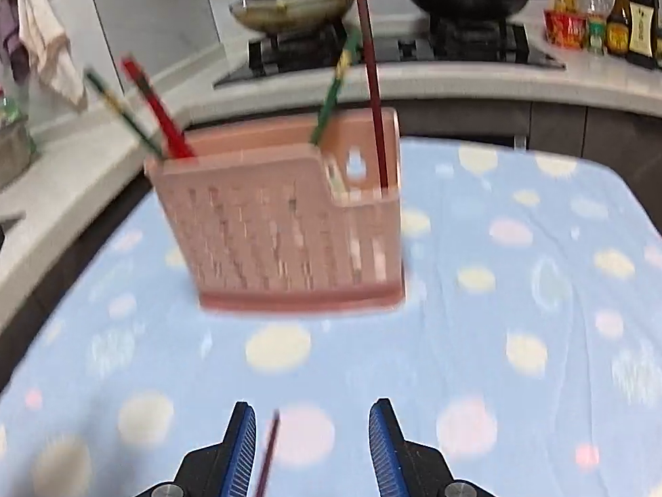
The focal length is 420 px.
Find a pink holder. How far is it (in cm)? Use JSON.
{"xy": [265, 236], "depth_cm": 30.5}
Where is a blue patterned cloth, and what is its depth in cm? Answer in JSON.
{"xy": [551, 349], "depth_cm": 28.1}
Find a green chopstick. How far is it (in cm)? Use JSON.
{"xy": [122, 110], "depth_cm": 23.0}
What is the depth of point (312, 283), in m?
0.33
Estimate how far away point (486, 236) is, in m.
0.39
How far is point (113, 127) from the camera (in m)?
0.76
